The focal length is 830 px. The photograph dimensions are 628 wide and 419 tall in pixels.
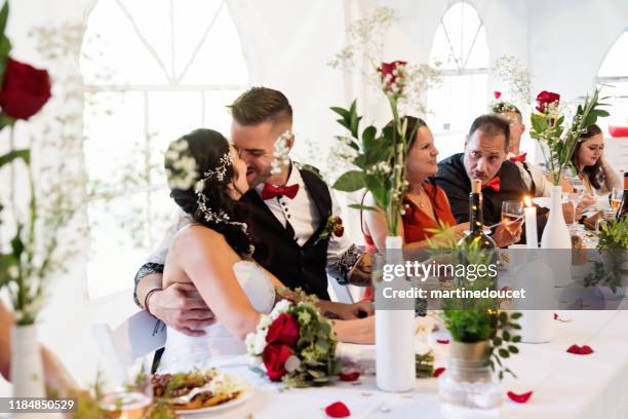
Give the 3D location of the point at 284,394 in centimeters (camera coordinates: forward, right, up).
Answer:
(178, -6, -40)

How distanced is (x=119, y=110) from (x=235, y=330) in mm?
1583

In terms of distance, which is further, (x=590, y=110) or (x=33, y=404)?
(x=590, y=110)

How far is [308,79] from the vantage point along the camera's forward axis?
14.2 feet

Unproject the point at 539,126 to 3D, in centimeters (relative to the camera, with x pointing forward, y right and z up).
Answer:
(310, 84, 31)

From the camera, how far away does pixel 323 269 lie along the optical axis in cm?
307

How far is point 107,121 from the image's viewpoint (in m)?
3.40

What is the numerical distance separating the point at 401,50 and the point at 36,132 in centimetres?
307

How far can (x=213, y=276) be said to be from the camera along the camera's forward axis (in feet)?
7.27

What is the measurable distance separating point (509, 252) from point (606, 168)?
2.52 metres

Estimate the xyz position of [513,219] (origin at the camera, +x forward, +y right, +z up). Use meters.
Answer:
(2.83, 0.68, -0.03)

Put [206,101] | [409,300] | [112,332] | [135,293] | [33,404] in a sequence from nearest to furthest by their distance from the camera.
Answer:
1. [33,404]
2. [409,300]
3. [112,332]
4. [135,293]
5. [206,101]

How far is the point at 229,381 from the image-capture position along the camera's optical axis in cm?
176

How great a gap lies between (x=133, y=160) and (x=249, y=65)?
9.89ft

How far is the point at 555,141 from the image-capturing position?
3.00 m

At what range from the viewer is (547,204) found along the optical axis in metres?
3.35

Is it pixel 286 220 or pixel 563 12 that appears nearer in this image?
pixel 286 220

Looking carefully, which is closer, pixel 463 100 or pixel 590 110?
pixel 590 110

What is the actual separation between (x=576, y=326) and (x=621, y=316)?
20 centimetres

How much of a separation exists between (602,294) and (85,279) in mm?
1795

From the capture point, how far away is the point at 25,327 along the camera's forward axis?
1123 millimetres

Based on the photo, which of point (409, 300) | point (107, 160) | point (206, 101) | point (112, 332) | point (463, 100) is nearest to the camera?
point (409, 300)

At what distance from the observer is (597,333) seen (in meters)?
2.27
